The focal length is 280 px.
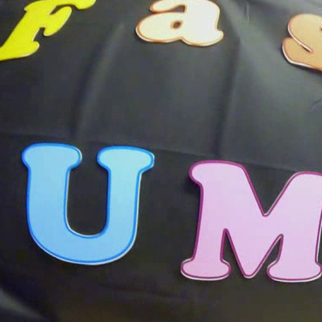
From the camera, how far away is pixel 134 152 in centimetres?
62.1

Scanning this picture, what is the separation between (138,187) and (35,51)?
0.547m

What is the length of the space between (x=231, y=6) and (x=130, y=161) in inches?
22.83

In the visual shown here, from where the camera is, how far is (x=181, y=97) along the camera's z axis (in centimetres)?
63.6

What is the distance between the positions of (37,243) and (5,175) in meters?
0.221

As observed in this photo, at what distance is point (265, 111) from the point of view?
623mm

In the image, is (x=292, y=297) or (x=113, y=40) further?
(x=113, y=40)

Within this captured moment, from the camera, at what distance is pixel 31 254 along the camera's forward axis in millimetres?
662

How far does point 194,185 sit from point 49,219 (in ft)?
1.216

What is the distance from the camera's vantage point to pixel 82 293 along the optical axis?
2.150 feet

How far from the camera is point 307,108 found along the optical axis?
2.034ft

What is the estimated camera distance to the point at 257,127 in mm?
618

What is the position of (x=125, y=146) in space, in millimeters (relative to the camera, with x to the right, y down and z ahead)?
(-81, -37, 626)

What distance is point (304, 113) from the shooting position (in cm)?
61.9

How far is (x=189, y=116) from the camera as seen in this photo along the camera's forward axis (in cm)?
62.8

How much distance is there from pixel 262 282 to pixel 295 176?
30.5 cm

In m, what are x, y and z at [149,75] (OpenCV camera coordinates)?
(-0.039, -0.236, 0.649)

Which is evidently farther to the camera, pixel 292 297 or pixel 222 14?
pixel 222 14

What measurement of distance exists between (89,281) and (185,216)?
1.066 feet

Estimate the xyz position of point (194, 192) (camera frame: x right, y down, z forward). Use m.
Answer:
(0.074, 0.078, 0.607)
